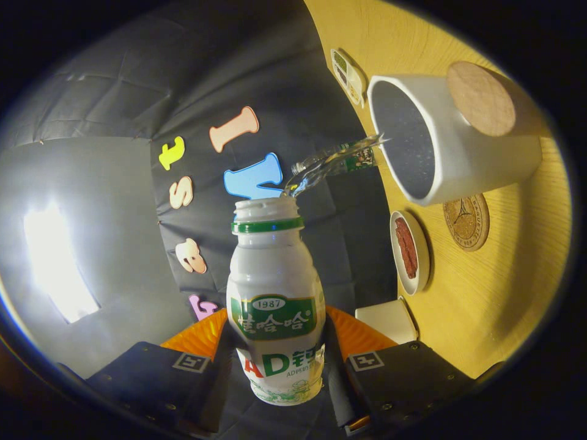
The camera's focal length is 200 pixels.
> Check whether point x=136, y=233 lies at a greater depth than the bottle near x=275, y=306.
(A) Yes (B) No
(A) Yes
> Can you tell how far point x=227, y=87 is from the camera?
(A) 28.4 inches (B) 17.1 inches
(A) 28.4 inches
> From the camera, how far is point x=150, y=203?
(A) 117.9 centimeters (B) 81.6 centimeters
(A) 117.9 centimeters
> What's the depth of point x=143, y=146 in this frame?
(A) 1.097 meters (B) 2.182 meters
(A) 1.097 meters
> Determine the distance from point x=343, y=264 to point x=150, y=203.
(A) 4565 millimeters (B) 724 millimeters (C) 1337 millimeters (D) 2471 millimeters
(C) 1337 millimeters
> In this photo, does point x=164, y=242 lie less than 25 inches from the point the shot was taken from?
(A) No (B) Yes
(A) No
